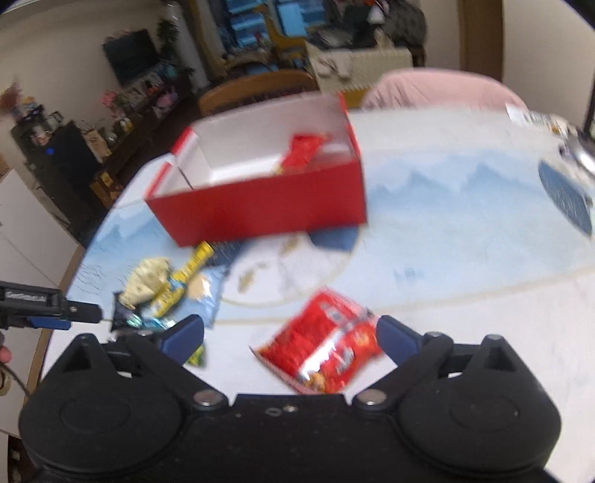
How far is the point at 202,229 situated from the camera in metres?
0.370

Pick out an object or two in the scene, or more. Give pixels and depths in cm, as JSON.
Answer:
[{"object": "red box", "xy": [268, 208], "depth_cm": 33.0}, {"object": "table", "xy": [483, 316], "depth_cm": 23.7}, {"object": "red snack bag", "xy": [327, 342], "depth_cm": 24.1}]

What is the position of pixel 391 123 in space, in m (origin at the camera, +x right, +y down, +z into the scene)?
(0.206, -0.268, 0.499)

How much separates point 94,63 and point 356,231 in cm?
360.9

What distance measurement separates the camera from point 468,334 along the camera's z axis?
9.13 inches

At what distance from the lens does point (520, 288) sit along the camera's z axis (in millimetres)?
238

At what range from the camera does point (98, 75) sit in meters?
2.115

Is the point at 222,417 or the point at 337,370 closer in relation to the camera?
the point at 222,417

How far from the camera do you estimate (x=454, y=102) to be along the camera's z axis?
57.4 cm

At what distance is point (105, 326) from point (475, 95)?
38.12 inches

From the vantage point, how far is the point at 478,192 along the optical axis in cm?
33.8

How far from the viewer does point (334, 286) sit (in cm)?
30.7

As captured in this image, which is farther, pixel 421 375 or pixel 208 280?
pixel 208 280

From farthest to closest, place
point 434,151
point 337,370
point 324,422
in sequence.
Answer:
point 434,151 > point 337,370 > point 324,422

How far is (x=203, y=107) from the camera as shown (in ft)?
2.962

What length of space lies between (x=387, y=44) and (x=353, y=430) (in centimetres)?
215.5

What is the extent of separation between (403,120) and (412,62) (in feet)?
5.152

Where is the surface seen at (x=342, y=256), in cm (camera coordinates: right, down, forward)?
(6.1, 0.4, 33.0)
